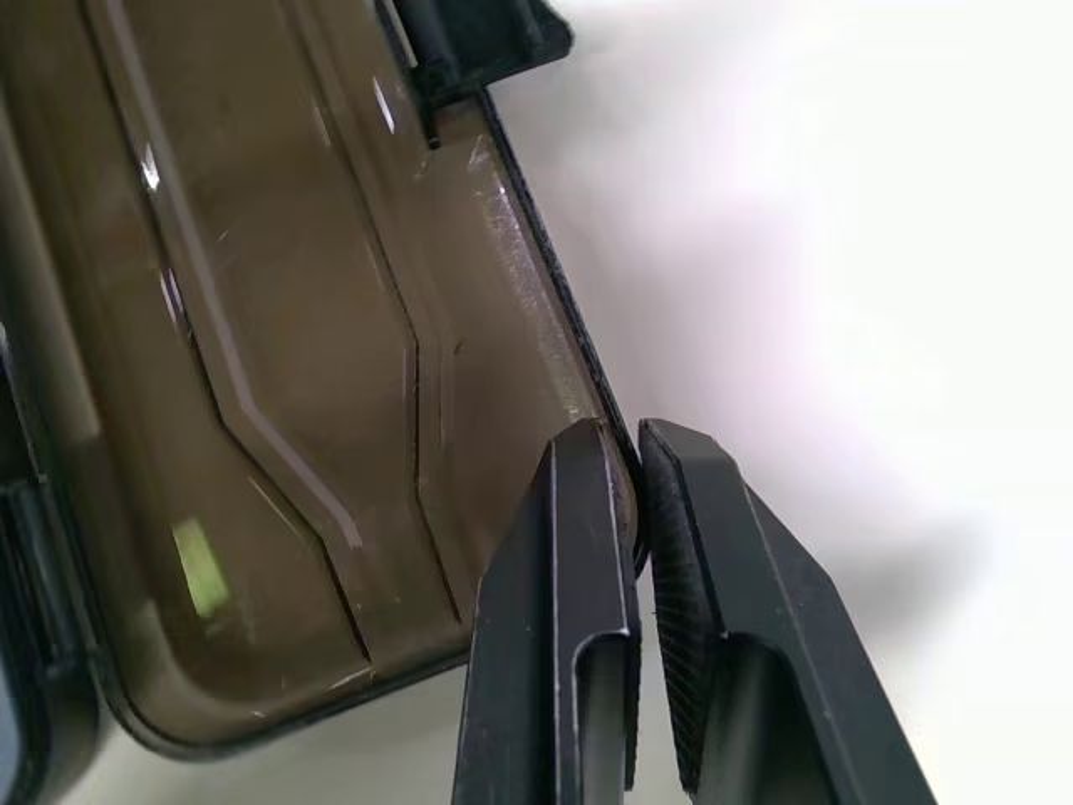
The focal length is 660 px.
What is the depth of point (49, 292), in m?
0.104
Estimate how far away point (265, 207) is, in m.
0.110
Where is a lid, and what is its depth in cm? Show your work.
Position in the image: (311, 356)
Endpoints: (39, 386), (571, 308)
Apparent size = √((571 - 39)² + (386 - 308)²) = 538 px
Actual size ≈ 8.3 cm
Distance = focal length · actual size / apparent size = 660 · 8.3 / 538 = 10.2 cm
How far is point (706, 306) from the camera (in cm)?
13.0
